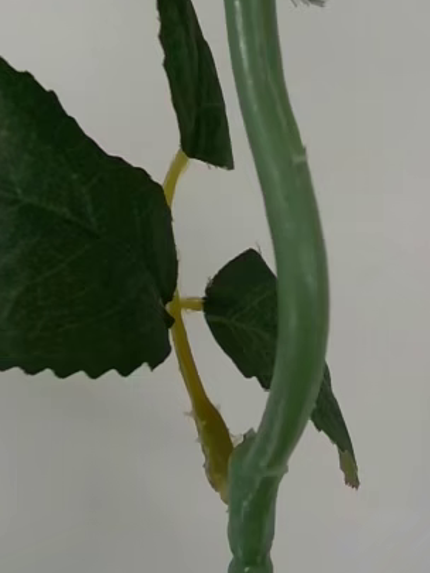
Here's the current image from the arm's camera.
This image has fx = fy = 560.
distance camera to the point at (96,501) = 33.3 cm
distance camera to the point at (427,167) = 26.6 cm
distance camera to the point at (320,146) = 29.1 cm
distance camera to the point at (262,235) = 30.2 cm
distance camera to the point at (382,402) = 26.4 cm
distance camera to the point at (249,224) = 30.5 cm
